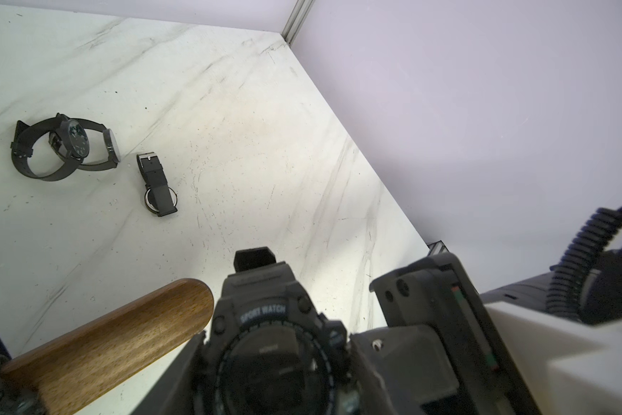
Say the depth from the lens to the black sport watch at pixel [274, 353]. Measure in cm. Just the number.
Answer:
7.8
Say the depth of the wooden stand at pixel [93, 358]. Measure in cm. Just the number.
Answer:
17.8
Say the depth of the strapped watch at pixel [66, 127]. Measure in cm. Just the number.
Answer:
26.1
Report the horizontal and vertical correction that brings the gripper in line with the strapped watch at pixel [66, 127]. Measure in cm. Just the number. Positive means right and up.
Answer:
(-23.0, 4.6)
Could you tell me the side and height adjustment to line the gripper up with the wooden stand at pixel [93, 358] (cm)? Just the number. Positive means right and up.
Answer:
(-13.8, -8.3)
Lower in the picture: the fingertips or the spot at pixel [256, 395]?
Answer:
the spot at pixel [256, 395]
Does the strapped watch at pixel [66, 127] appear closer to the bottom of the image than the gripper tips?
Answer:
no
